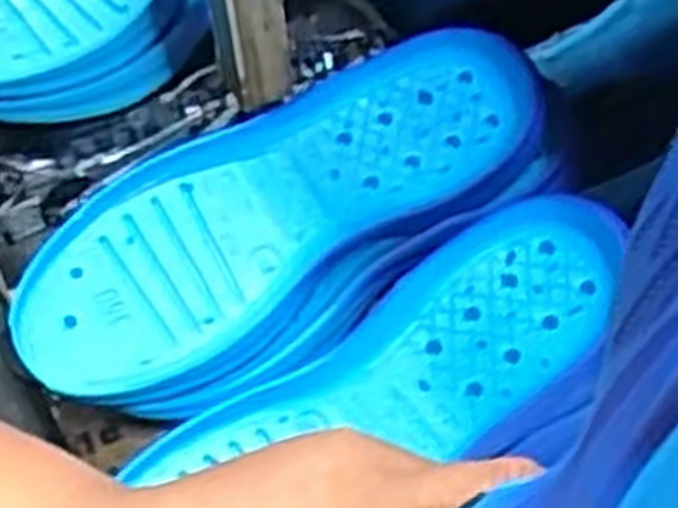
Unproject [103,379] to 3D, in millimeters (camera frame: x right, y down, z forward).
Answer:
(-96, 51, 508)

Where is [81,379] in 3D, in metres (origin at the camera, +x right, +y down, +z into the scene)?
(-0.104, 0.051, 0.506)

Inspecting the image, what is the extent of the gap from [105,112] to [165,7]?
0.196 feet

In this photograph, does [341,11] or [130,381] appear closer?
[130,381]

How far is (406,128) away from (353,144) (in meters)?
0.024

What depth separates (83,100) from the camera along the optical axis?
2.008 feet

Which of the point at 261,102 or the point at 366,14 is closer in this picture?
the point at 261,102

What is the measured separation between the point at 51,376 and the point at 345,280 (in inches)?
5.03

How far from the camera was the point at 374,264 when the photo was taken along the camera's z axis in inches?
20.99

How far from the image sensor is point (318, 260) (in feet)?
1.726

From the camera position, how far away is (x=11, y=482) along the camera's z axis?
0.971 feet

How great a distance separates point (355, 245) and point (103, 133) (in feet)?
0.537

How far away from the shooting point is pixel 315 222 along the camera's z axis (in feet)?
1.765

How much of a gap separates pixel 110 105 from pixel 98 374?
0.165m

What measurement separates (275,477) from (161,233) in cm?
28.4

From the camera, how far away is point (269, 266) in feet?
1.749

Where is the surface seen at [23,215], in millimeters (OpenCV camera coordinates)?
(-150, -18, 589)

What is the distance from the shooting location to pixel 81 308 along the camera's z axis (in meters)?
0.520

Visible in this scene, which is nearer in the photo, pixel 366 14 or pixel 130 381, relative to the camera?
pixel 130 381

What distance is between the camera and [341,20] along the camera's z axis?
65.6 centimetres

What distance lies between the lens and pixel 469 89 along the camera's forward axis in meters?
0.550
